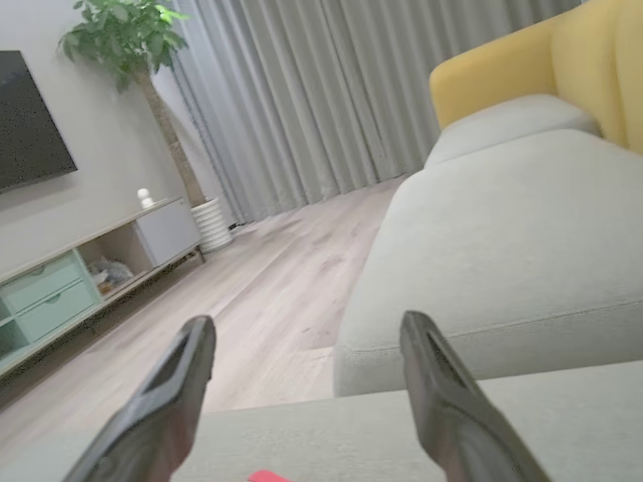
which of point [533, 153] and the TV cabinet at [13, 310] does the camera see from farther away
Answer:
the TV cabinet at [13, 310]
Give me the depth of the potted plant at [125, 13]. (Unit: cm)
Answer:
292.0 cm
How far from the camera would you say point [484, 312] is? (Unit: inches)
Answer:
21.4 in
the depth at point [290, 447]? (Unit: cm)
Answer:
36.9 cm
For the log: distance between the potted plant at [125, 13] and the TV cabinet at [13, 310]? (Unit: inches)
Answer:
77.4 in
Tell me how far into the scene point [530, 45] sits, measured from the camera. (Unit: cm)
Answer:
240.6 cm
